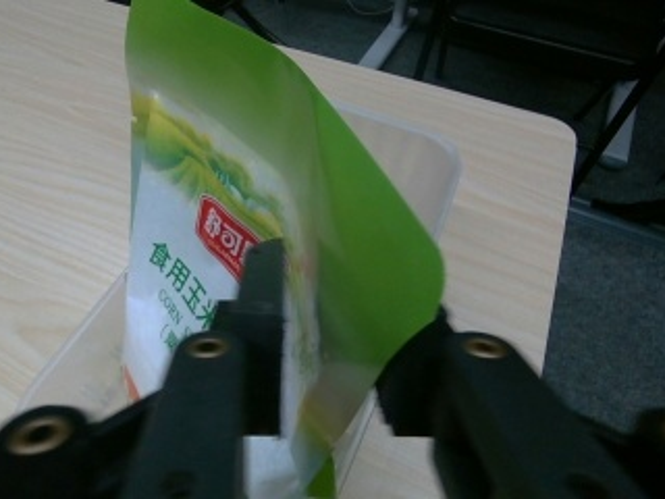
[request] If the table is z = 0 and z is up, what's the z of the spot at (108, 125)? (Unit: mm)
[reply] 0mm
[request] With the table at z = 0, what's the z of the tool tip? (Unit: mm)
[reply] 166mm
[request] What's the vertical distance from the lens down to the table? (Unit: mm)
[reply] 262mm
